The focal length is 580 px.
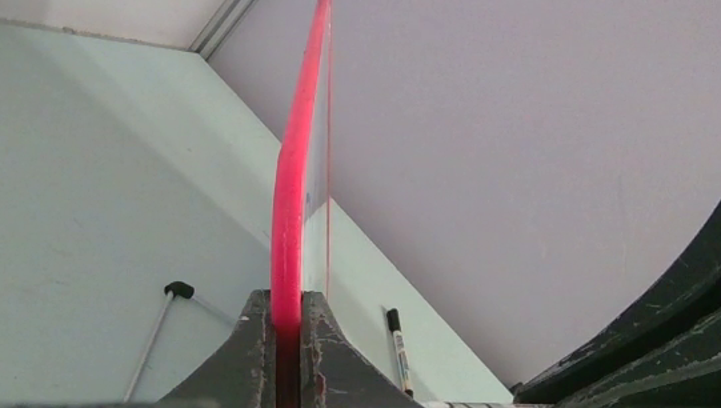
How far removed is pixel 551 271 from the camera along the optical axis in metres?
0.836

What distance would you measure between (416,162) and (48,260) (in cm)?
58.1

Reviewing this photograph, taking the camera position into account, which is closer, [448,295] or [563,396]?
[563,396]

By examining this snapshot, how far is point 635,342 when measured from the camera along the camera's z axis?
0.220 m

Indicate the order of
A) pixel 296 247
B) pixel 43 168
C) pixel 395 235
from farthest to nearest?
1. pixel 395 235
2. pixel 43 168
3. pixel 296 247

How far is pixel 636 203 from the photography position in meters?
0.797

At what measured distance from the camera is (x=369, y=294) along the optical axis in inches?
28.52

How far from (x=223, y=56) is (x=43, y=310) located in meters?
0.653

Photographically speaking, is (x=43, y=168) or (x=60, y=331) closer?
(x=60, y=331)

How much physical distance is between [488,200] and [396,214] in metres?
0.134

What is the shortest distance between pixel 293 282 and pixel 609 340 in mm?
156

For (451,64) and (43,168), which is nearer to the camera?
(43,168)

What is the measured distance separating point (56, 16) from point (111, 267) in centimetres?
36.3

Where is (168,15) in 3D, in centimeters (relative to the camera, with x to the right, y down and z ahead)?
(-27.0, -26.4, 79.2)

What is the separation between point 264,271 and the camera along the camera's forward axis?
0.575m

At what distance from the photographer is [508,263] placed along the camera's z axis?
849 millimetres

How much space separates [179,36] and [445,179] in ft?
1.486

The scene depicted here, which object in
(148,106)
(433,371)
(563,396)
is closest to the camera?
(563,396)

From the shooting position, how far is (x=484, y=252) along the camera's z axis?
0.855 meters

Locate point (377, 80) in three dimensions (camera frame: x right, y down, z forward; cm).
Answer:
(2.3, -18.0, 86.1)

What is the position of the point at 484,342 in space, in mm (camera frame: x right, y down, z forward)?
(183, 207, 872)

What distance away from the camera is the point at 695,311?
0.703 ft

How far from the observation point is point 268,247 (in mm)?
616
